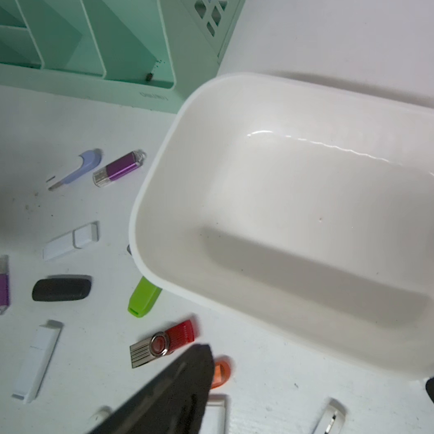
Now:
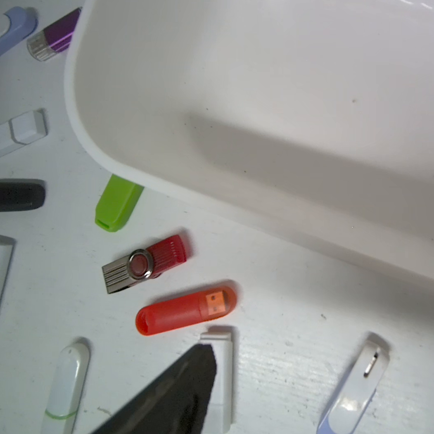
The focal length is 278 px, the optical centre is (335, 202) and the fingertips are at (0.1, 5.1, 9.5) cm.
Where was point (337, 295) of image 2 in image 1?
[307, 368]
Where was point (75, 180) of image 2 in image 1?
[115, 276]
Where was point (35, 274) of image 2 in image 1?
[75, 353]
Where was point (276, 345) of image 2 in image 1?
[259, 410]
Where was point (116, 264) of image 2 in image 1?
[141, 343]
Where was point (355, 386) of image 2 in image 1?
out of view
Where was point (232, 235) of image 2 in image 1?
[230, 320]
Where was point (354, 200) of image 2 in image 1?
[321, 293]
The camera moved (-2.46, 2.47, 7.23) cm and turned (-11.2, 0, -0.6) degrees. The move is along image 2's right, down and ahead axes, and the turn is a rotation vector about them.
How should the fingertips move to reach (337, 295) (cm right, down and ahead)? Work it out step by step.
Same point in image 1: (307, 368)
Lens distortion: small
Corrected for the turn = (307, 368) rotated by (11.2, 0, 0.6) degrees = (308, 301)
Disparity in x = 308 - 337 = -29 px
Pixels from centre = 308 - 335 = -27 px
Depth = (focal length * move right - pixels from centre * move ahead) / disparity = (278 * (-2.46) - (-27) * 7.23) / (-29) = (-683.88 - (-195.21)) / (-29) = -488.67 / (-29) = 16.9 cm
Right of the camera: about 0.1 cm
Down from the camera: about 5.2 cm
From the fingertips = (right, down, depth) - fingertips = (0.1, 5.2, 16.9) - (0.1, 5.1, 9.5) = (0.0, 0.1, 7.4) cm
Is that point where the fingertips would close? no
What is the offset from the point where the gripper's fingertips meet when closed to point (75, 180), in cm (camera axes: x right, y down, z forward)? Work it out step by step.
Same point in image 1: (115, 276)
Lens distortion: small
Corrected for the turn = (115, 276) rotated by (11.2, 0, 0.6) degrees = (121, 218)
Disparity in x = 121 - 75 = 46 px
Pixels from centre = 121 - 335 = -214 px
Depth = (focal length * move right - pixels from centre * move ahead) / disparity = (278 * (-2.46) - (-214) * 7.23) / 46 = (-683.88 - (-1547.22)) / 46 = 863.34 / 46 = 18.8 cm
Right of the camera = (x - centre x) * depth / focal length = (75 - 335) * 18.8 / 278 = -17.6 cm
Down from the camera = (y - centre y) * depth / focal length = (180 - 202) * 18.8 / 278 = -1.5 cm
From the fingertips = (right, down, depth) - fingertips = (-17.6, -1.5, 18.8) - (0.1, 5.1, 9.5) = (-17.7, -6.6, 9.3) cm
Is that point where the fingertips would close? no
